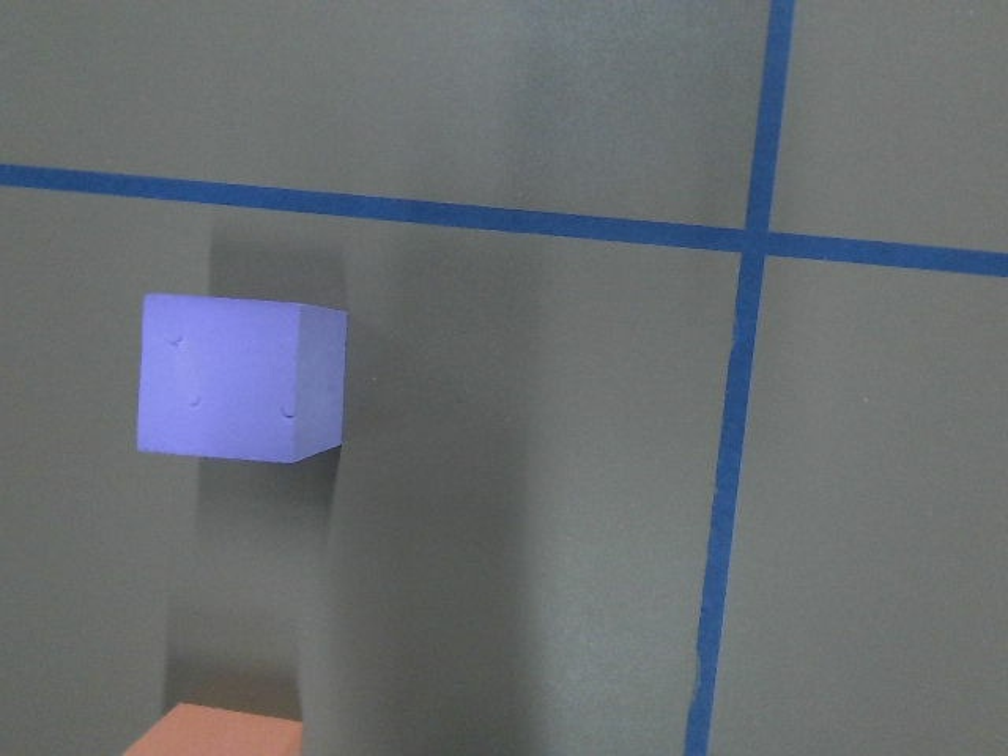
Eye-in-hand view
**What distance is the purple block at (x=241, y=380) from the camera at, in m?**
0.268 m

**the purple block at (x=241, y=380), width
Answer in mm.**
82 mm

